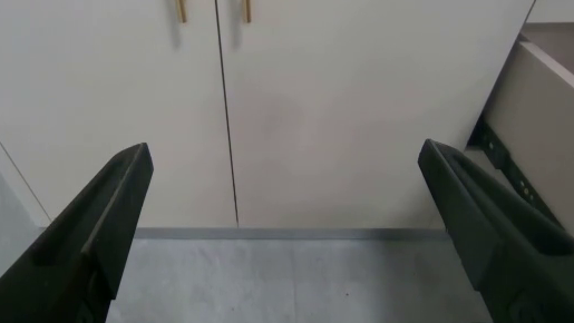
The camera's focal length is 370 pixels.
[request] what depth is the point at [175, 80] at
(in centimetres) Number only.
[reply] 53.7
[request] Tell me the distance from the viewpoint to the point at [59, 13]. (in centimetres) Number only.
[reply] 46.4
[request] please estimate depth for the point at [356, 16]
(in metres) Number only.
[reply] 0.489
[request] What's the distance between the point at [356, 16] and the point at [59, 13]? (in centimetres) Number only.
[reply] 39.4
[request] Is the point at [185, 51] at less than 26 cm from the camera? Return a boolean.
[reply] false
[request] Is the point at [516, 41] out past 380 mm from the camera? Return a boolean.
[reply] true
